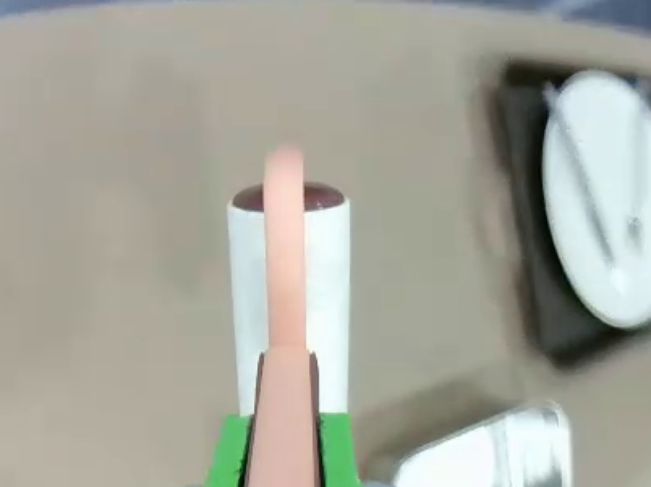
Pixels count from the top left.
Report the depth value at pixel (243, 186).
411 mm
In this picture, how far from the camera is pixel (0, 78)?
340 mm
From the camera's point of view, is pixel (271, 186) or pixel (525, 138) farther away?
pixel (525, 138)
